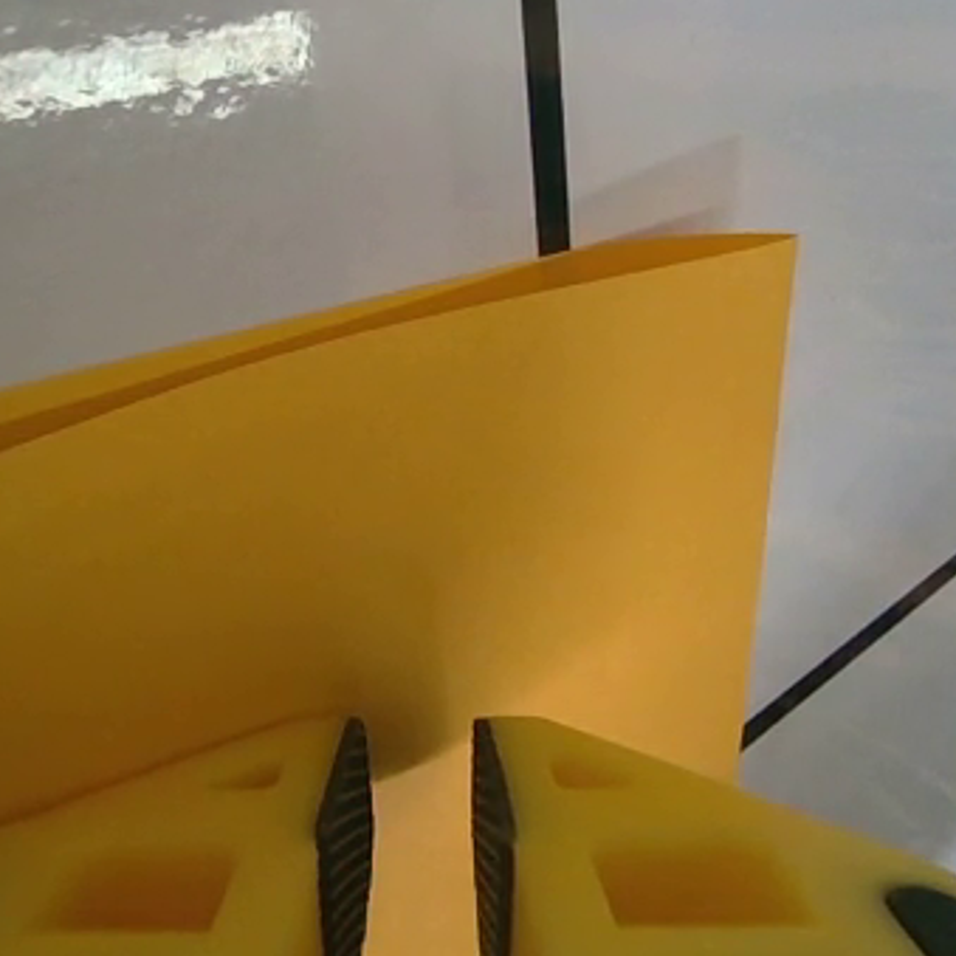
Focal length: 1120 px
Could you work out the full three-part move from my fingertips to the paper near (212, 551) (inches)? Tell me briefly. Roughly 0.6 in left, 1.0 in up and 0.2 in back.
